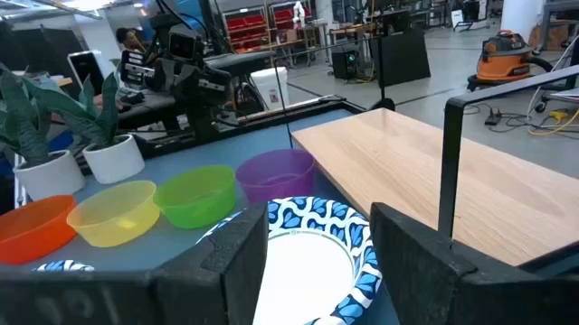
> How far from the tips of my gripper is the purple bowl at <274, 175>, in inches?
15.7 inches from the fingertips.
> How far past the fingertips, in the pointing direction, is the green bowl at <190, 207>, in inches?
9.7 inches or so.
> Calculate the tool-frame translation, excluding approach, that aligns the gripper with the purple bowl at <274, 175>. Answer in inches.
Move the gripper 1.7 inches left and 5.5 inches down.
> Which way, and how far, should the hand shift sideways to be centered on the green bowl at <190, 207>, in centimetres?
Around 14.7 centimetres left.
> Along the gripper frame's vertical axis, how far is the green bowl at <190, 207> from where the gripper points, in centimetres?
The up/down offset of the green bowl at <190, 207> from the tool axis, in the gripper frame, is 13.4 centimetres down.
